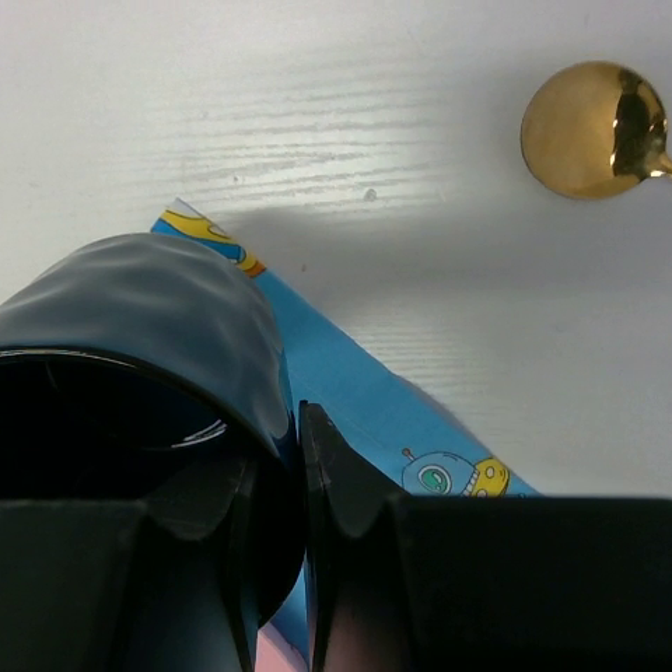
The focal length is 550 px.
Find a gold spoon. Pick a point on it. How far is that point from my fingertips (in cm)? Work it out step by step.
Where the fingertips would meet: at (282, 411), depth ≈ 14.9 cm
Gold spoon: at (597, 129), depth ≈ 17.3 cm
Ahead = object depth − fingertip depth = 17.3 − 14.9 = 2.4 cm
Right of the fingertips ≈ 10.0 cm
Down from the fingertips ≈ -8.5 cm
Total distance = √(ahead² + right² + down²) = √(2.4² + 10.0² + (-8.5)²) = 13.3 cm
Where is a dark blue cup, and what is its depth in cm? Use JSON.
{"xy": [119, 321], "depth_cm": 10.3}
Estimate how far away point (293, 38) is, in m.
0.198
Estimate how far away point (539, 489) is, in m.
0.223
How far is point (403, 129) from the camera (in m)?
0.197
